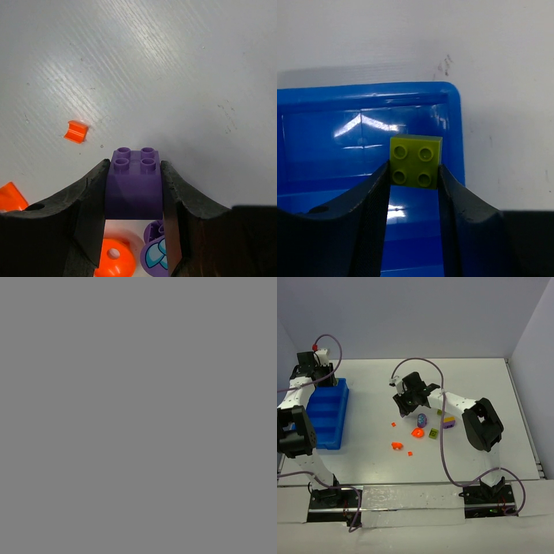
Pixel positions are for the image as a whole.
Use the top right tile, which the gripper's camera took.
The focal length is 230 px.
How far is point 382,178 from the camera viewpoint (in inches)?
4.59

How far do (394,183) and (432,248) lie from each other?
15.1cm

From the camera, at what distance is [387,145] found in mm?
268

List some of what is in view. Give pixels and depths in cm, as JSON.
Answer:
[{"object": "olive-green brick", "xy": [416, 161], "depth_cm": 13.4}]

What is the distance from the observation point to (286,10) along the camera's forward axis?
0.26 metres

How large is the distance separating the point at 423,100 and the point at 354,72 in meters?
0.10

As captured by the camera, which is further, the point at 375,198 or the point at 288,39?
the point at 288,39

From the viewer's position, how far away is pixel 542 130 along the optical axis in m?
0.28

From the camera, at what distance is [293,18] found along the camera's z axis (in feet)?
0.85

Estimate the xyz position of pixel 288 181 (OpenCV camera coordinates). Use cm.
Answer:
(-14.8, 5.0, 26.6)

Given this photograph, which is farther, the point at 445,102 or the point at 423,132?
the point at 423,132

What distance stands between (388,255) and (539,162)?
21.3cm

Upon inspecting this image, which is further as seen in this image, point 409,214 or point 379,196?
point 409,214

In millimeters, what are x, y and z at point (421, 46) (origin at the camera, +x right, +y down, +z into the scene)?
(7, -108, 266)

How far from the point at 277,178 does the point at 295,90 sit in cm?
11.3

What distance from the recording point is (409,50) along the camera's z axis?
10.47 inches

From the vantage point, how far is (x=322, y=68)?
0.866ft

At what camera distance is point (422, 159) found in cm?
13.0
